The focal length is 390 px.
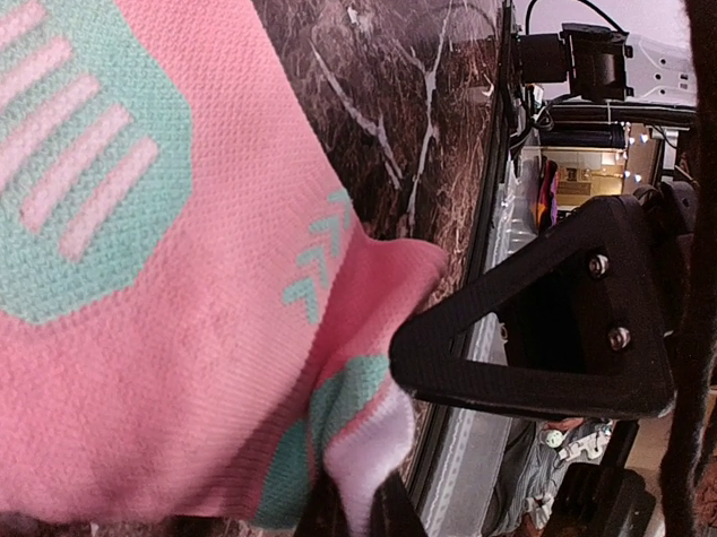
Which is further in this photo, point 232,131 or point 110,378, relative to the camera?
point 232,131

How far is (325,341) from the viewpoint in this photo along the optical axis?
99 mm

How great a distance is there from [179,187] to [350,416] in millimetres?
59

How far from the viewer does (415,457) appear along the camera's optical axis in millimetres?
208

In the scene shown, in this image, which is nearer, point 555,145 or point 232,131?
point 232,131

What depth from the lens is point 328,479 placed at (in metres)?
0.075

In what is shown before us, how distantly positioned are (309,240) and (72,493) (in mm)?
75

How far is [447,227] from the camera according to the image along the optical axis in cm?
21.4

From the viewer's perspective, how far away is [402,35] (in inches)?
5.98

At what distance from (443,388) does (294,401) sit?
38 mm

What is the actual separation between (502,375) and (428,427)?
0.138m

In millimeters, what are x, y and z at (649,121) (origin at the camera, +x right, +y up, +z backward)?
(550, 277, -554)

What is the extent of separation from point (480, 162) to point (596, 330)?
205mm

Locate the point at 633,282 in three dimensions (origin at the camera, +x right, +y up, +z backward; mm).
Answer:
(78, -4, -91)

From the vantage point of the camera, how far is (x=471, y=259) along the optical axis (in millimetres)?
268

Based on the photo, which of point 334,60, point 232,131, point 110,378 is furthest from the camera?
point 334,60

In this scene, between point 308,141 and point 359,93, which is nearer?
point 308,141

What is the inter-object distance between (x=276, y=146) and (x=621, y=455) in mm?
147

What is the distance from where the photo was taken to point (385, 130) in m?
0.143

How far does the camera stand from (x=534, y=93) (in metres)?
0.417

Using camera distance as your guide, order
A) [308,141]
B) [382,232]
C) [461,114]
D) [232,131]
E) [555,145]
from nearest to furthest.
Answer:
[232,131], [308,141], [382,232], [461,114], [555,145]

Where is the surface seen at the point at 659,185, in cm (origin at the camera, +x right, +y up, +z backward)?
(9.5, 2.6, -9.5)

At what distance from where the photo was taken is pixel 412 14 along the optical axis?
0.161 metres
